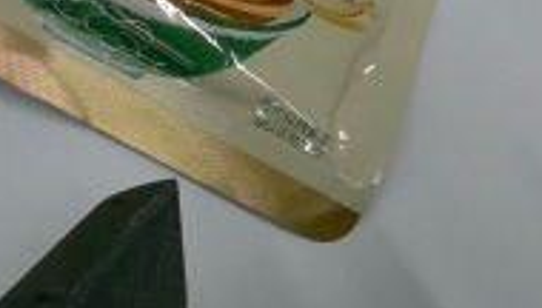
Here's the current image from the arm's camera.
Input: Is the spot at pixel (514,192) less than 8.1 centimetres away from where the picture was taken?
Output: no
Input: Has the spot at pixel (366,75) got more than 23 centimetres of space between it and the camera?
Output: no
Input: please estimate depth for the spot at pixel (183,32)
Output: The camera is 13.2 centimetres from the spot at pixel (183,32).
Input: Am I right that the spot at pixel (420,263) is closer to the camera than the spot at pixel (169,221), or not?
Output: no
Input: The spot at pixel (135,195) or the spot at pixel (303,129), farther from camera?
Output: The more distant is the spot at pixel (303,129).
